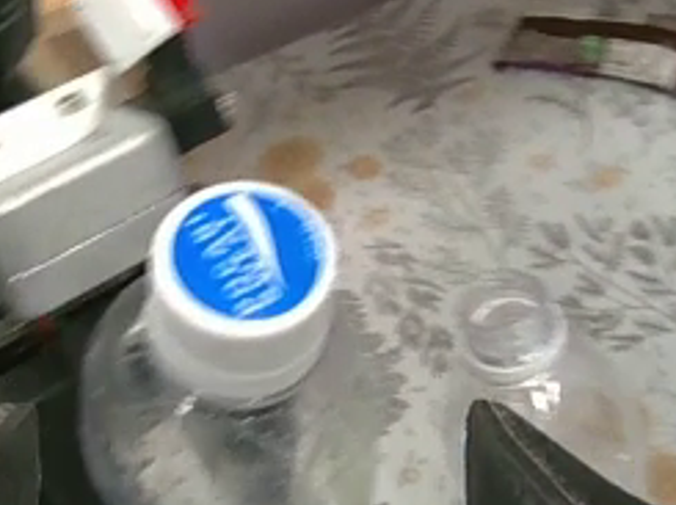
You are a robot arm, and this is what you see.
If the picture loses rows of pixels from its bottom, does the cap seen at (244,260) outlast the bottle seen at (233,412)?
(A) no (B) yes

B

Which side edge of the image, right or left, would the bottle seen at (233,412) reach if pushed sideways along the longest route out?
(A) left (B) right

B

